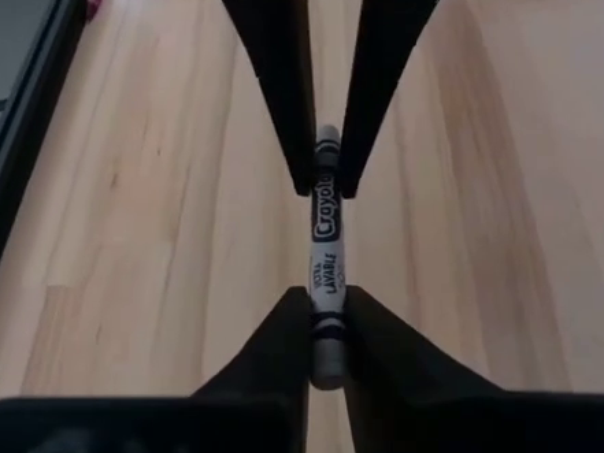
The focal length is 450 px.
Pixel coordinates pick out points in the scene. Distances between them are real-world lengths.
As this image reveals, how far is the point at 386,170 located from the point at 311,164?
10.6cm

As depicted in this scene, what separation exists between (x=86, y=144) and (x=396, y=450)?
10.63 inches

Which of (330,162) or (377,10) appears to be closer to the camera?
(377,10)

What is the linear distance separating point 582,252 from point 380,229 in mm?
79

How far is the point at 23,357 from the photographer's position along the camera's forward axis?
0.691 feet

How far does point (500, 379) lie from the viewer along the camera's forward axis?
161 millimetres

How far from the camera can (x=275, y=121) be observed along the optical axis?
10.9 cm

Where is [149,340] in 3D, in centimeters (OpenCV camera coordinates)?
(-7.0, 5.2, 20.0)

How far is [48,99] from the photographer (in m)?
0.294

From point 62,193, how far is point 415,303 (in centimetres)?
21.0

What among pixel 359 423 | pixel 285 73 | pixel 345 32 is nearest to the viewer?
pixel 359 423

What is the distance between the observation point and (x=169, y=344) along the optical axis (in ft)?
0.645

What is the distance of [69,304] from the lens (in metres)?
0.219

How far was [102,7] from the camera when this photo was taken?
0.345m

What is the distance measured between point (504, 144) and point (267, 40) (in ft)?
0.483

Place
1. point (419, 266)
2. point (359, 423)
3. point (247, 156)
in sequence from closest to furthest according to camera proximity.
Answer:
point (359, 423) → point (419, 266) → point (247, 156)

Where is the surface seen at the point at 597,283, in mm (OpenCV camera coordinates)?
(111, 22, 169)

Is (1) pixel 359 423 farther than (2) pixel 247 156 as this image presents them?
No

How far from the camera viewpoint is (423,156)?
212 mm

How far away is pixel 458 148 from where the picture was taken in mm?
210

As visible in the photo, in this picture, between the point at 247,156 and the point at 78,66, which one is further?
the point at 78,66

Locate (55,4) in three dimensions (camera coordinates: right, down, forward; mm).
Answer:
(-188, -169, 331)

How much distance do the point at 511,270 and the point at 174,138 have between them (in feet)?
0.622
